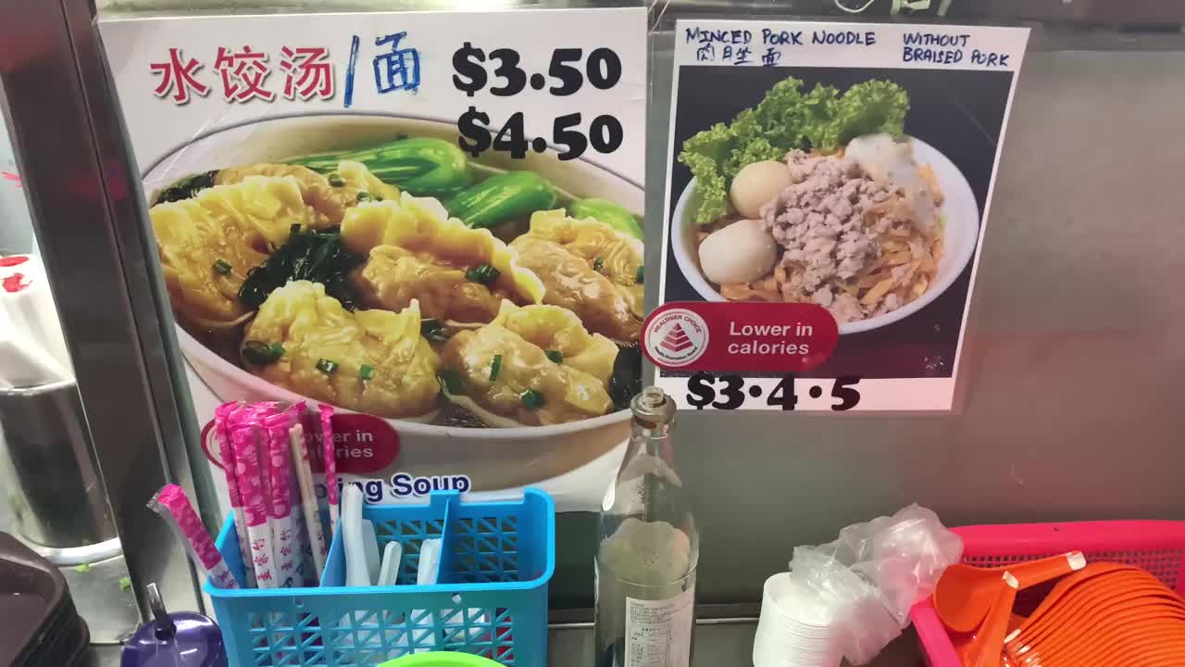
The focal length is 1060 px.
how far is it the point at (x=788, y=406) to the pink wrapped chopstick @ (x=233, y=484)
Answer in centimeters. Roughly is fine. ~40cm
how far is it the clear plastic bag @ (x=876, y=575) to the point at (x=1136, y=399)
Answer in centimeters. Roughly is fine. ~25cm
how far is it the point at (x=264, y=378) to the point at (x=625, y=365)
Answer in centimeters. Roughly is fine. ~26cm
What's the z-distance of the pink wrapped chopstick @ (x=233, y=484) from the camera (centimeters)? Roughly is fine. ~72cm
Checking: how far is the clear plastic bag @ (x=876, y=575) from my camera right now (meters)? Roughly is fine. ~0.78m
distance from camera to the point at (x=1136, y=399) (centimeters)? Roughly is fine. ~82cm
